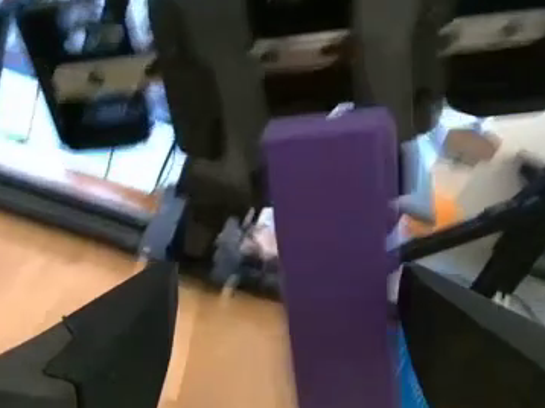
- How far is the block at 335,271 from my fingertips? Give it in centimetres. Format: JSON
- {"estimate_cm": 1.1}
